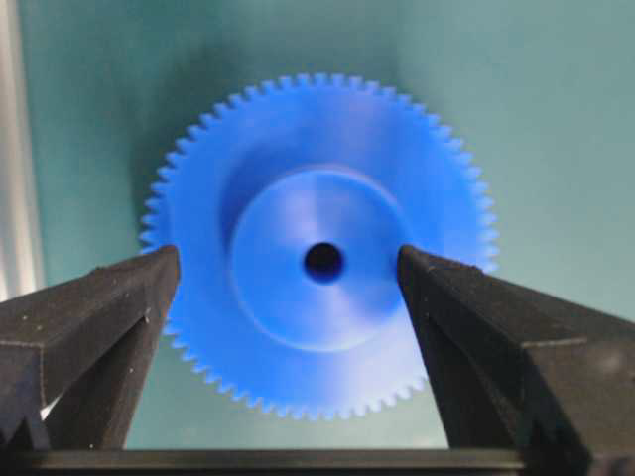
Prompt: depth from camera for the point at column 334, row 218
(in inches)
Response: Roughly 6.2 inches.

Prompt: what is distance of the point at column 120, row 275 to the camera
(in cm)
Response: The point at column 120, row 275 sits about 13.2 centimetres away.

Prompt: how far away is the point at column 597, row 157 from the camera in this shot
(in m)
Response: That's 0.188 metres.

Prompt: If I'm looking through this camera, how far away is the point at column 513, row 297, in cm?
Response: 11.8 centimetres or so.

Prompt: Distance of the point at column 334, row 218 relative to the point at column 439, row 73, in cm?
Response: About 5.9 centimetres, straight-line.

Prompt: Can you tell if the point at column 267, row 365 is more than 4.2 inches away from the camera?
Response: Yes

